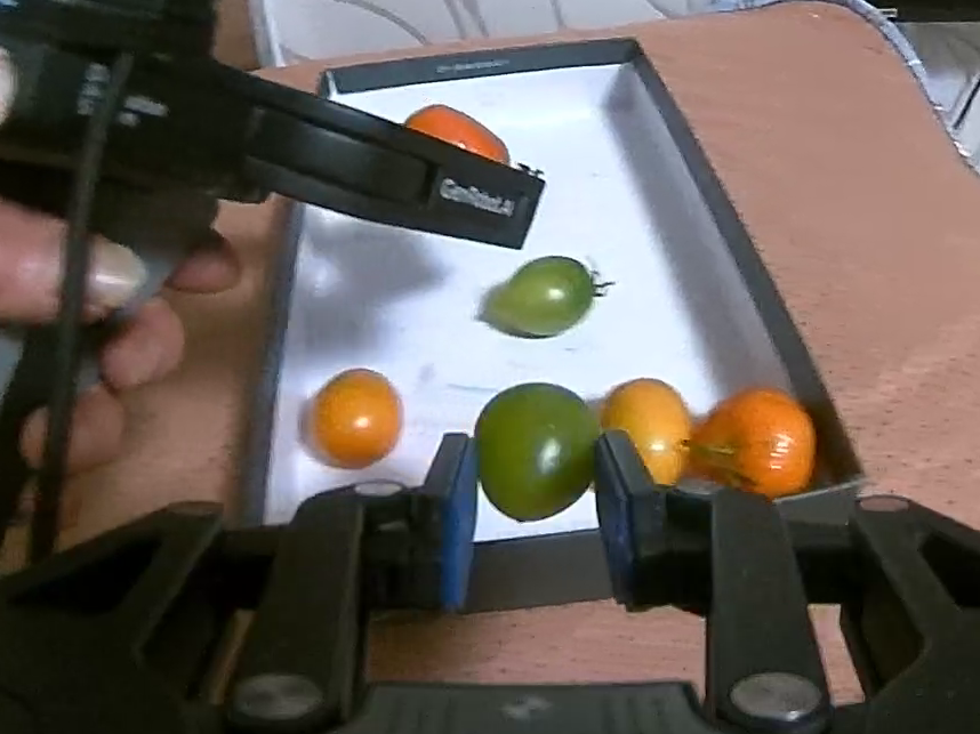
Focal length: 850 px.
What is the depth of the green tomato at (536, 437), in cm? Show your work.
Real size ≈ 2.4 cm
Edge pixels: (536, 382), (536, 521)
Apparent size = 521 - 382 = 139 px
Distance from the camera = focal length × real size / apparent size = 850 × 2.4 / 139 = 14.7 cm
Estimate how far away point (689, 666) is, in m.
0.211
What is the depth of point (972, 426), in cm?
27.4
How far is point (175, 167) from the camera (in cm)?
13.9
